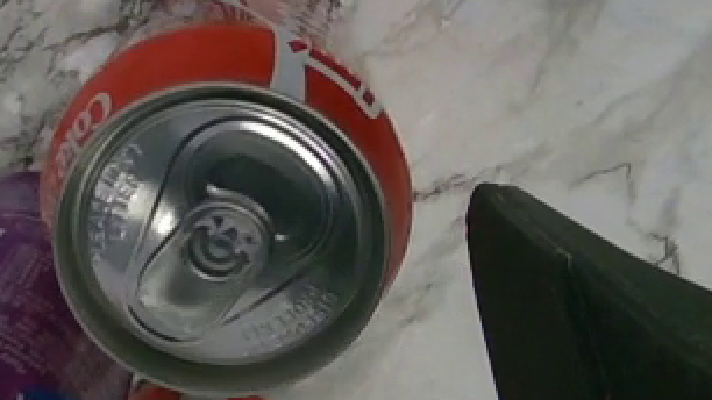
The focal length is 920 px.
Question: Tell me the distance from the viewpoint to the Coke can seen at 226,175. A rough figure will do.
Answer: ~143 millimeters.

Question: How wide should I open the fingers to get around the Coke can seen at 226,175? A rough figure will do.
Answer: ~60 millimeters.

